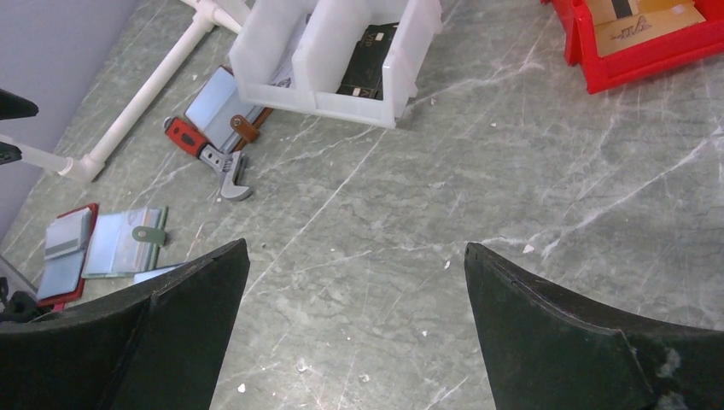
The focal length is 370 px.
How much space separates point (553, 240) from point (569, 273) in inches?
1.23

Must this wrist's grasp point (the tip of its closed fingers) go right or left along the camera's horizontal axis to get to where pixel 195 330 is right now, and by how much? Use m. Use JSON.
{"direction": "left", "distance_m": 0.043}

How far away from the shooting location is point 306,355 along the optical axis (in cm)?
38.8

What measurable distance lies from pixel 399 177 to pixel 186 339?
1.083 feet

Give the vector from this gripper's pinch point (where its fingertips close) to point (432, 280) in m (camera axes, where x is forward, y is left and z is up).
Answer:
(0.211, -0.068, -0.057)

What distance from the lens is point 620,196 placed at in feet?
1.044

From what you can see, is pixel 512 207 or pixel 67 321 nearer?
pixel 67 321

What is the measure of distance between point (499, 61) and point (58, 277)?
728mm

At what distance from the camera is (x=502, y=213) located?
354mm

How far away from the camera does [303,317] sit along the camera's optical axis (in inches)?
15.92

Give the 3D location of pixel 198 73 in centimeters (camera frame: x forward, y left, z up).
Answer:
(63.0, 29.1, 22.1)

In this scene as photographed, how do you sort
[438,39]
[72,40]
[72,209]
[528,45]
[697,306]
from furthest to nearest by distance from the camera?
[72,40] > [72,209] > [438,39] > [528,45] > [697,306]

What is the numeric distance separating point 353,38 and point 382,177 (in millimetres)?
195

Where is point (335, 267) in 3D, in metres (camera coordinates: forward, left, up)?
(0.407, 0.036, -0.071)

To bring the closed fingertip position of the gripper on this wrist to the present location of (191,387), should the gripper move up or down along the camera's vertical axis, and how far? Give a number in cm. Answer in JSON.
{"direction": "down", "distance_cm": 3.2}

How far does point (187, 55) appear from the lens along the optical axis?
25.53 inches

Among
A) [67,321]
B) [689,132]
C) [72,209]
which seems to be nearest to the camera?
[67,321]

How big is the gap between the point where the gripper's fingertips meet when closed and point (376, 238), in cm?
25.0

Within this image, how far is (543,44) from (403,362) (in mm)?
356

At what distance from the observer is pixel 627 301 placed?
29.3 cm

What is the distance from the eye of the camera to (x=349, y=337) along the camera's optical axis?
0.376 m

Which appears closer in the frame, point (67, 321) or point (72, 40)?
point (67, 321)

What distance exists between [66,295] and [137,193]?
190mm

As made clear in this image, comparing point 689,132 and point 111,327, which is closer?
point 111,327

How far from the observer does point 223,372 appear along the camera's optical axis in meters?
0.423

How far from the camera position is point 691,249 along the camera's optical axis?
287 mm

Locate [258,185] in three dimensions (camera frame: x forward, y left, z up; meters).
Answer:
(0.493, 0.147, 0.023)
